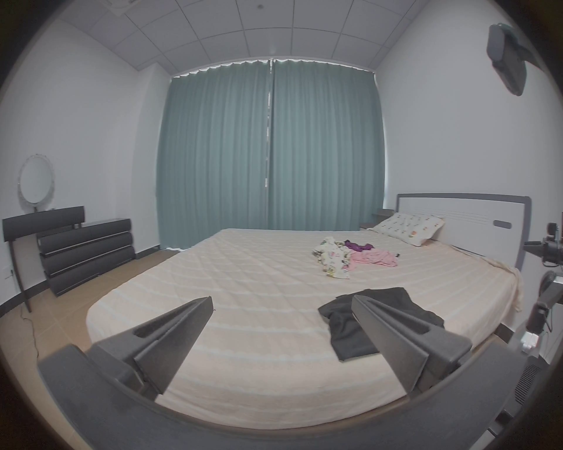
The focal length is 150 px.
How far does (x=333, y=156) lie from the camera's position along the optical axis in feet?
5.90

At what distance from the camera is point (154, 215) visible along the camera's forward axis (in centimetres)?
183.4

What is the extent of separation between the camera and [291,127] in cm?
174.1

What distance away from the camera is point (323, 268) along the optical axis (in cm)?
64.7

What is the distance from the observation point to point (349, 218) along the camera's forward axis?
1.93m

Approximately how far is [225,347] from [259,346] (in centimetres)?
7.5

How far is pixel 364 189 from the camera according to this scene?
1.87 metres

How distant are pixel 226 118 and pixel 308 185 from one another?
1.43 m

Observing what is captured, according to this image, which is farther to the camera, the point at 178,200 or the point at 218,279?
the point at 178,200

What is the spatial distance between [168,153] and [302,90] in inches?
82.60

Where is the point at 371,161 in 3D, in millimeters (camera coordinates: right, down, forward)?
(1246, -874, 1802)

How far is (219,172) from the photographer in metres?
1.82

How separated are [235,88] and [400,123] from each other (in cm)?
223.9

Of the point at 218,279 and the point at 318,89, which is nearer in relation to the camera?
the point at 218,279

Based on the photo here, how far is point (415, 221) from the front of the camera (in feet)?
3.68

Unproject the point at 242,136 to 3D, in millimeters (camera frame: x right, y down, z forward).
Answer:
(-492, -1141, 1754)

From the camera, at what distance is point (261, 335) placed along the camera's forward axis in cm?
30.7

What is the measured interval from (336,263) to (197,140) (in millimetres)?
2210

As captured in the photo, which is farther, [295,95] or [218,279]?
[295,95]

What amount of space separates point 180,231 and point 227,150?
129.3 centimetres

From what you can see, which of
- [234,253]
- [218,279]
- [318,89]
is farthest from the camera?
[318,89]

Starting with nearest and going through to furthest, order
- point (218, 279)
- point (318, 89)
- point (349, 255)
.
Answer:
point (218, 279), point (349, 255), point (318, 89)

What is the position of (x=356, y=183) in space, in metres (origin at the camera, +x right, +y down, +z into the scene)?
(1.001, -0.551, 1.859)
